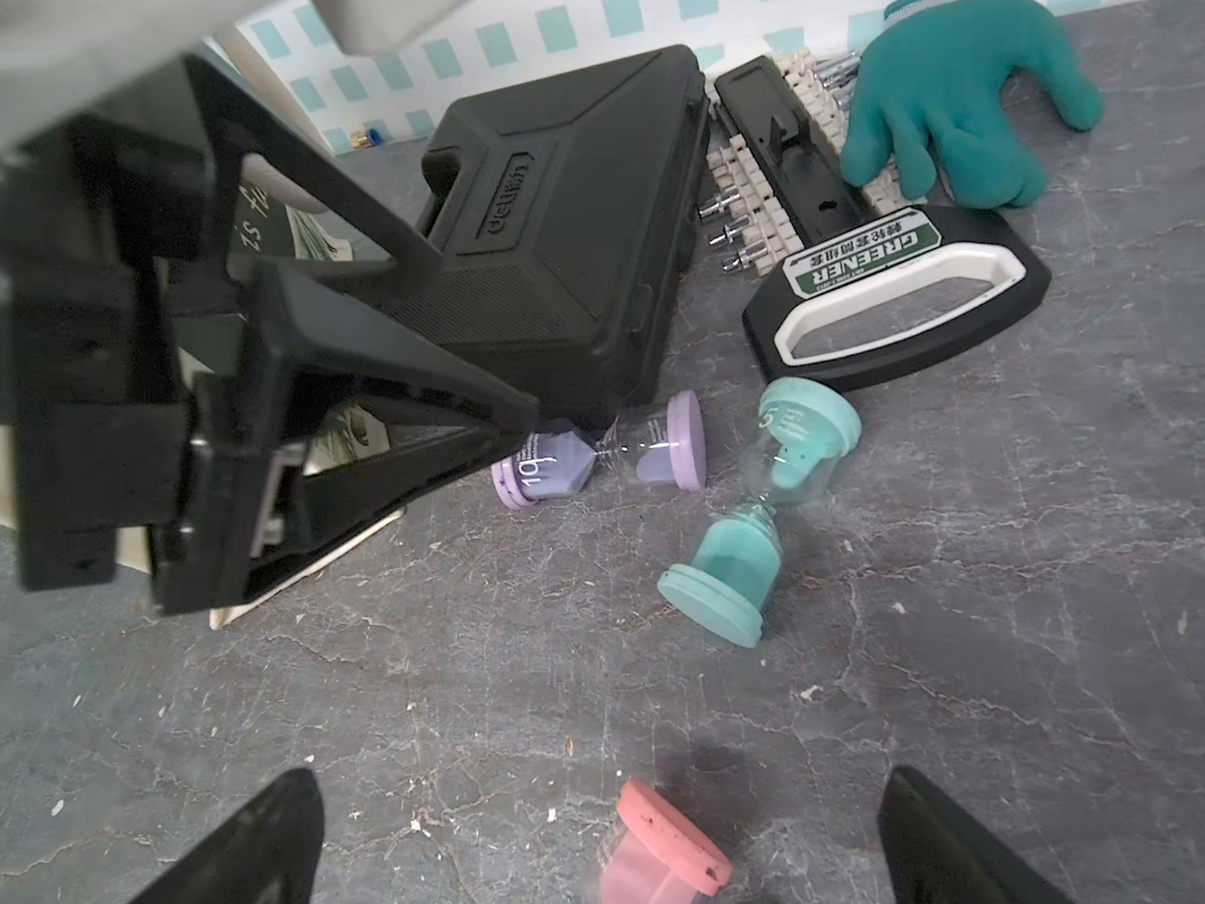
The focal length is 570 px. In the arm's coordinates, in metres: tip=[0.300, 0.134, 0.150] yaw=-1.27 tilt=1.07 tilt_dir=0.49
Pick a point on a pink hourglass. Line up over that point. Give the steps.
Pink hourglass: pixel (648, 889)
Where the gripper would land: (725, 852)
Error right in the picture ~ -0.024 m
Error up in the picture ~ -0.010 m
Picture right, in the arm's axes = (cos(yaw), sin(yaw)) = (cos(-1.27), sin(-1.27)) = (0.296, -0.955)
Picture up, in the arm's axes = (-sin(yaw), cos(yaw)) = (0.955, 0.296)
Move = error right * picture right + error up * picture up = -0.024 * (0.296, -0.955) + (-0.010) * (0.955, 0.296) = (-0.017, 0.020) m
Goal = tip + move = (0.300, 0.134) + (-0.017, 0.020) = (0.283, 0.154) m
Length of the move = sqrt((-0.017)**2 + 0.020**2) = 0.026 m
Lined up to begin with (within 0.02 m)? 0.026 >= 0.02, so no
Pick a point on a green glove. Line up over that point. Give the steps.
Green glove: pixel (959, 97)
Where the gripper would land: (725, 852)
Error right in the picture ~ 0.166 m
Error up in the picture ~ 0.329 m
Picture right, in the arm's axes = (cos(yaw), sin(yaw)) = (cos(-1.27), sin(-1.27)) = (0.296, -0.955)
Picture up, in the arm's axes = (-sin(yaw), cos(yaw)) = (0.955, 0.296)
Move = error right * picture right + error up * picture up = 0.166 * (0.296, -0.955) + 0.329 * (0.955, 0.296) = (0.363, -0.061) m
Goal = tip + move = (0.300, 0.134) + (0.363, -0.061) = (0.663, 0.073) m
Length of the move = sqrt(0.363**2 + (-0.061)**2) = 0.368 m
Lined up to begin with (within 0.02 m)? 0.368 >= 0.02, so no
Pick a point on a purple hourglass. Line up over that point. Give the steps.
Purple hourglass: pixel (605, 452)
Where the gripper would land: (725, 852)
Error right in the picture ~ -0.049 m
Error up in the picture ~ 0.174 m
Picture right, in the arm's axes = (cos(yaw), sin(yaw)) = (cos(-1.27), sin(-1.27)) = (0.296, -0.955)
Picture up, in the arm's axes = (-sin(yaw), cos(yaw)) = (0.955, 0.296)
Move = error right * picture right + error up * picture up = -0.049 * (0.296, -0.955) + 0.174 * (0.955, 0.296) = (0.152, 0.098) m
Goal = tip + move = (0.300, 0.134) + (0.152, 0.098) = (0.452, 0.232) m
Length of the move = sqrt(0.152**2 + 0.098**2) = 0.181 m
Lined up to begin with (within 0.02 m)? 0.181 >= 0.02, so no
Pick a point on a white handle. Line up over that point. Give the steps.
White handle: pixel (897, 294)
Where the gripper would land: (725, 852)
Error right in the picture ~ 0.107 m
Error up in the picture ~ 0.218 m
Picture right, in the arm's axes = (cos(yaw), sin(yaw)) = (cos(-1.27), sin(-1.27)) = (0.296, -0.955)
Picture up, in the arm's axes = (-sin(yaw), cos(yaw)) = (0.955, 0.296)
Move = error right * picture right + error up * picture up = 0.107 * (0.296, -0.955) + 0.218 * (0.955, 0.296) = (0.240, -0.038) m
Goal = tip + move = (0.300, 0.134) + (0.240, -0.038) = (0.540, 0.096) m
Length of the move = sqrt(0.240**2 + (-0.038)**2) = 0.243 m
Lined up to begin with (within 0.02 m)? 0.243 >= 0.02, so no
